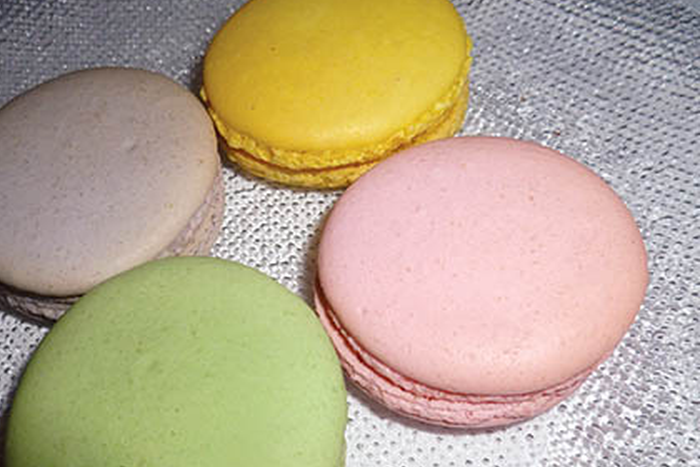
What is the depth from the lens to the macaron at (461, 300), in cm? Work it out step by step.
Edges: (314, 283), (648, 283)
Real size across the view ~ 4.9 cm
Apparent size = 648 - 314 = 334 px
Focal length ~ 670 px
Depth = focal length * real size / apparent size = 670 * 4.9 / 334 = 9.8 cm
